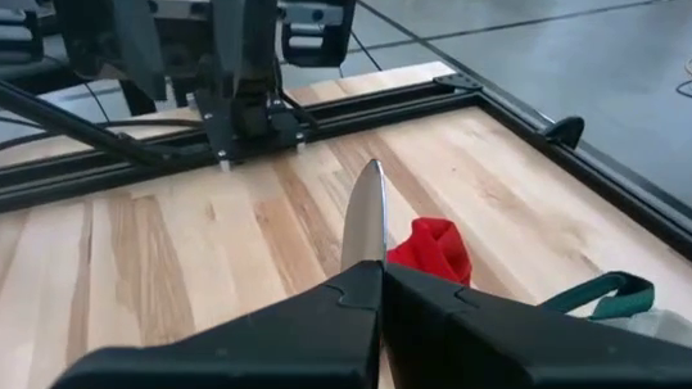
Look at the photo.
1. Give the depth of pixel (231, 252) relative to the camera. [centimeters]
about 44.1 centimeters
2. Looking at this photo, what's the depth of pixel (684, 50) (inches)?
about 123.9 inches
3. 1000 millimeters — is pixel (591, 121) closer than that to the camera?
no
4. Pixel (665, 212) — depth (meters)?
about 0.470 meters
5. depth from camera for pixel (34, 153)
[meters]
about 0.565 meters
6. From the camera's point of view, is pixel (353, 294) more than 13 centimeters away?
no
